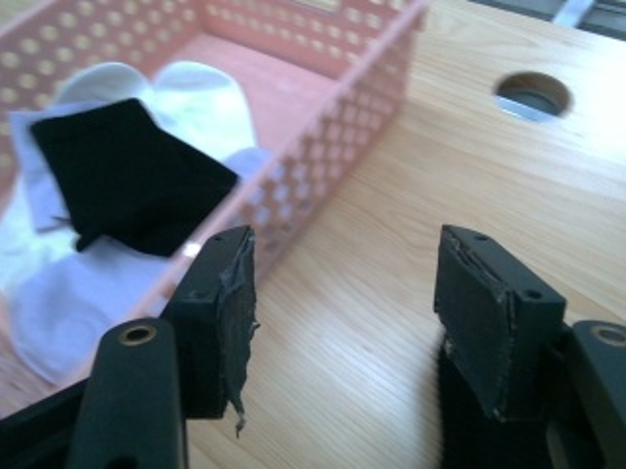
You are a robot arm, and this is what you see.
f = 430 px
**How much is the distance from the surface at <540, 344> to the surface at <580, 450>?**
1.6 centimeters

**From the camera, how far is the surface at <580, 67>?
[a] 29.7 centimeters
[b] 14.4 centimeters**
a

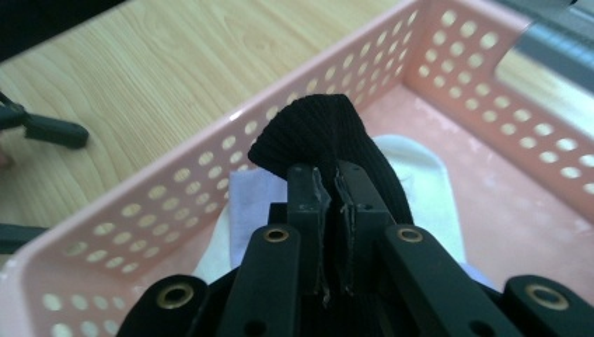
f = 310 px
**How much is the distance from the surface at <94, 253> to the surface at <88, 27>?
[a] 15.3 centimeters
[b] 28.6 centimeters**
b

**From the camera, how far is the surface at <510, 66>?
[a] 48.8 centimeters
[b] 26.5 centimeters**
b

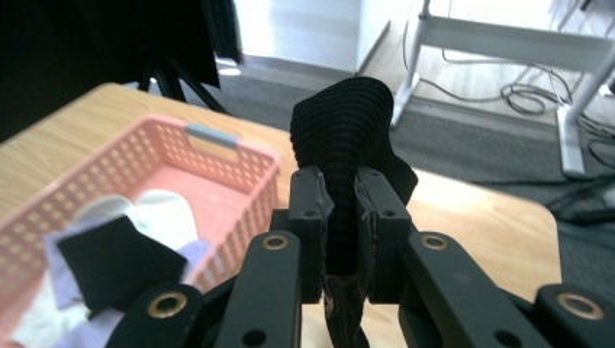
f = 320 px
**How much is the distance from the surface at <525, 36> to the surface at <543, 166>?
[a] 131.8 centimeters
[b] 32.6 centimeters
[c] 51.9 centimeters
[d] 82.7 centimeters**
c

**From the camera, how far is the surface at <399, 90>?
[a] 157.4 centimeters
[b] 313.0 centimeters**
a

